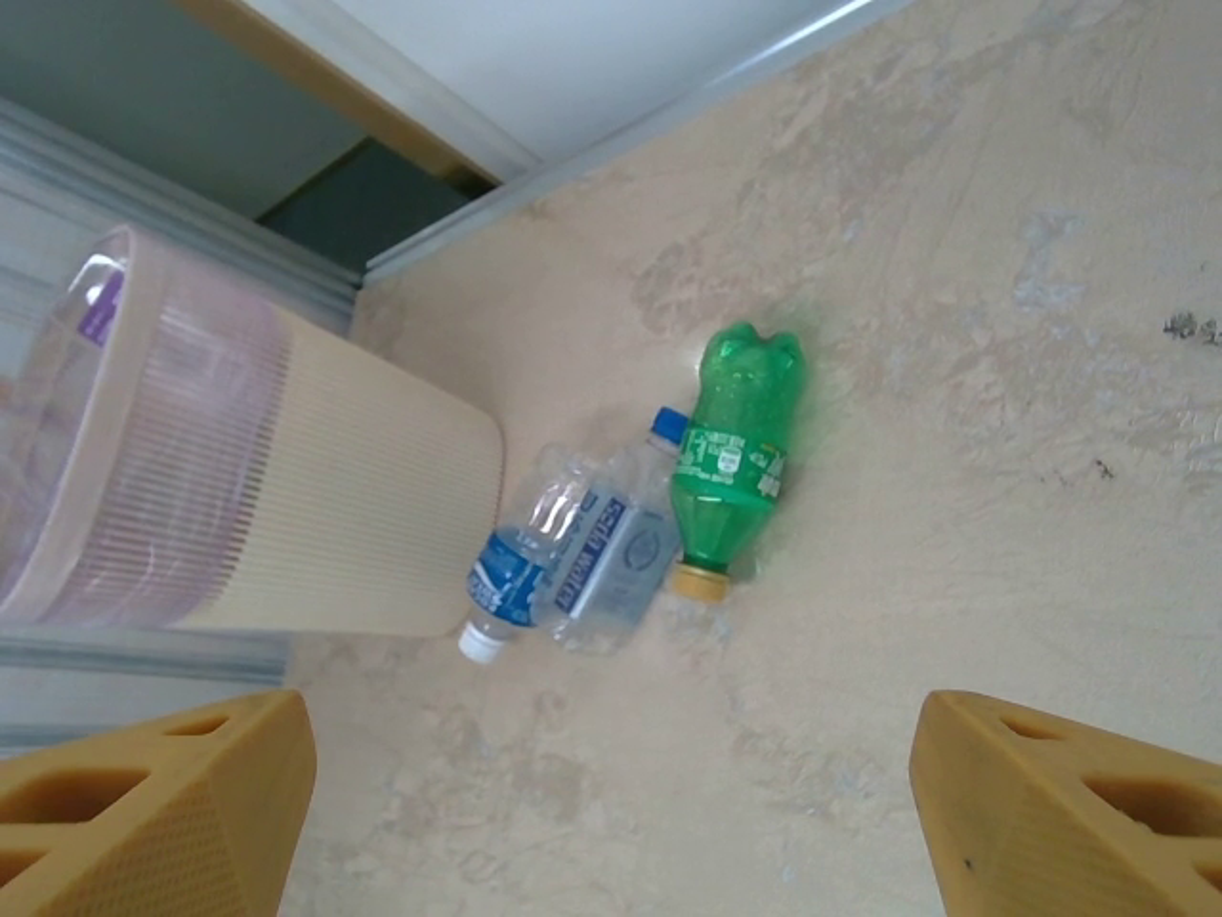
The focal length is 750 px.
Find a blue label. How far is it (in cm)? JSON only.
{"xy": [503, 581], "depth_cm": 50.4}
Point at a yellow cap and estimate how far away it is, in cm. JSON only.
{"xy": [697, 583], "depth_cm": 41.8}
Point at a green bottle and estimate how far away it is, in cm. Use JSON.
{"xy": [753, 377], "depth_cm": 42.5}
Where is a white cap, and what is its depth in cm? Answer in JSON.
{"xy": [482, 648], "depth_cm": 52.6}
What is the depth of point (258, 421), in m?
0.449
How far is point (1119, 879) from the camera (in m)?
0.058
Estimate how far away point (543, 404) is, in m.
0.622
